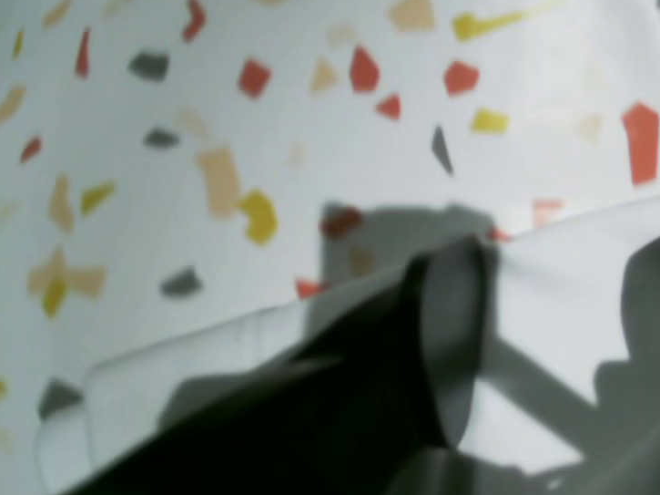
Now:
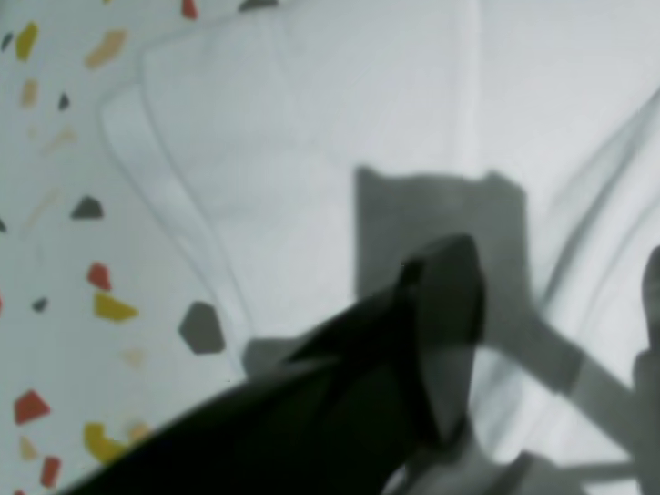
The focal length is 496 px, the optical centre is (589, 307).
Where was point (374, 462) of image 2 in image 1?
on the gripper
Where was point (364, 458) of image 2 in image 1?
on the gripper
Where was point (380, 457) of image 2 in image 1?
on the gripper
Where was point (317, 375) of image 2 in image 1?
on the gripper
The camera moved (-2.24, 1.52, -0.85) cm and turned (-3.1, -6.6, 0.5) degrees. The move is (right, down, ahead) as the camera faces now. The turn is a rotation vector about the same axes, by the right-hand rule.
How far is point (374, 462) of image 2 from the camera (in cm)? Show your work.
Match in image 1: it moves with the camera, so can't triangulate
Depth by eye ≈ 8.1 cm
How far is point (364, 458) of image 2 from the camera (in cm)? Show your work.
Match in image 1: it moves with the camera, so can't triangulate
Depth by eye ≈ 7.8 cm
